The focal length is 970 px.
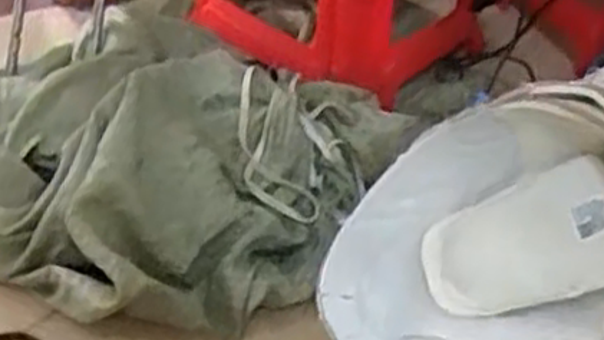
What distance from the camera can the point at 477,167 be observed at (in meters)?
0.637

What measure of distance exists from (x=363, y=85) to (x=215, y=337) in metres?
0.362

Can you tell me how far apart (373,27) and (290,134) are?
160 millimetres

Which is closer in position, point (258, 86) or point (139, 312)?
point (139, 312)

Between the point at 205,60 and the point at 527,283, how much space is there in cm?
56.0

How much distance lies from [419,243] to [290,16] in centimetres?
61.1

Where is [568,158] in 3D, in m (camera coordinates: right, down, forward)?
(0.176, -0.007, 0.630)

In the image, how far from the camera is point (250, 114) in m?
1.013

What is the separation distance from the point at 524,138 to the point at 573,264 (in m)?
0.088

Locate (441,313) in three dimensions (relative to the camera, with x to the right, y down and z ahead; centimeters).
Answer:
(9.1, 9.4, 63.4)

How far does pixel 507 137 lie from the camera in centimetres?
62.4

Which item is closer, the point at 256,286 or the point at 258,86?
the point at 256,286

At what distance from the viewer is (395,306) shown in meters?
0.651

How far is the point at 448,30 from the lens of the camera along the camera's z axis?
1.261m

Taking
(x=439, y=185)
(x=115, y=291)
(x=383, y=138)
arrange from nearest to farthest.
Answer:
(x=439, y=185), (x=115, y=291), (x=383, y=138)

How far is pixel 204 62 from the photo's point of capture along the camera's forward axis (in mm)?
1066

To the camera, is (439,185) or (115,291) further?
(115,291)

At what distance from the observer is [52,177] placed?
933mm

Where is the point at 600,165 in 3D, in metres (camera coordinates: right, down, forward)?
(0.194, -0.003, 0.622)

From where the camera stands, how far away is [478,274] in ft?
2.015

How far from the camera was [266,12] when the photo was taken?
1.192 metres

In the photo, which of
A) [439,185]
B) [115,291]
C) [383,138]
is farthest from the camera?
[383,138]

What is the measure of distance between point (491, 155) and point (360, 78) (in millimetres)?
501
